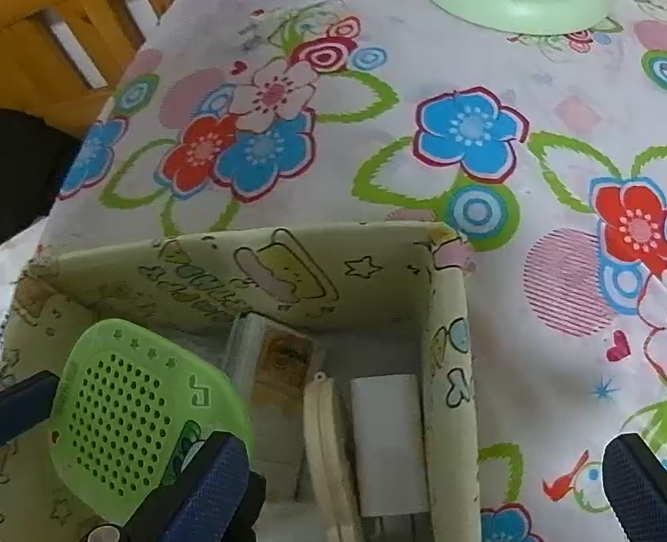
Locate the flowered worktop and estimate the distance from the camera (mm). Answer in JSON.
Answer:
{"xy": [582, 129], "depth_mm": 277}

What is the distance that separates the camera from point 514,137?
0.28 m

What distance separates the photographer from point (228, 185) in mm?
310

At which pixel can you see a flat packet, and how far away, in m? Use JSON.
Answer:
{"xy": [278, 360], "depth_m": 0.206}

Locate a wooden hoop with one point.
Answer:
[336, 475]

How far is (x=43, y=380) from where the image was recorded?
0.528 ft

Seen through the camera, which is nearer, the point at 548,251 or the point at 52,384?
the point at 52,384

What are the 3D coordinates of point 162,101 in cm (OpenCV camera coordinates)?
(-14.9, -14.2, 36.6)

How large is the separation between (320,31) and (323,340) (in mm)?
272

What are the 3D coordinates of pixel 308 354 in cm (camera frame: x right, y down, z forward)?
(-1.2, 3.8, 21.7)

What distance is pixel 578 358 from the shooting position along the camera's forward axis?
21.8 cm

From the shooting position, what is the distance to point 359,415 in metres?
0.18

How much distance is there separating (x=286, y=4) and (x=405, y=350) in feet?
1.14

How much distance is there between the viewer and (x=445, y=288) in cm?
14.9

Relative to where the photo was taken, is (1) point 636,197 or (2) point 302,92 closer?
(1) point 636,197

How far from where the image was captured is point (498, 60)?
12.47 inches

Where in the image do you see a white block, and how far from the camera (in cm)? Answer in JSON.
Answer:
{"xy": [390, 444], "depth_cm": 17.1}

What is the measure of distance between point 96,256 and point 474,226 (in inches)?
7.78

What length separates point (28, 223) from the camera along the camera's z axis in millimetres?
666

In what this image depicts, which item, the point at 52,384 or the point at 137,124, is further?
the point at 137,124

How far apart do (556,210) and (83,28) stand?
66.9 cm
